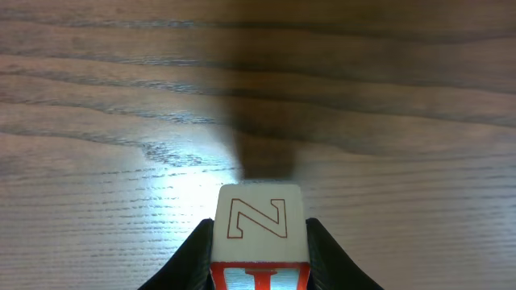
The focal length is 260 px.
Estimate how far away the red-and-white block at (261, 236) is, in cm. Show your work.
Physical span: about 3.0 cm
Opposite edges: (213, 236), (306, 236)
Span in pixels = 306 - 213 = 93 px
Distance from the camera = focal length * physical span / span in pixels = 260 * 3.0 / 93 = 8.4 cm
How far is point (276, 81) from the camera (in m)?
0.115
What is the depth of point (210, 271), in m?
0.080
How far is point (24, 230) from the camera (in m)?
0.137
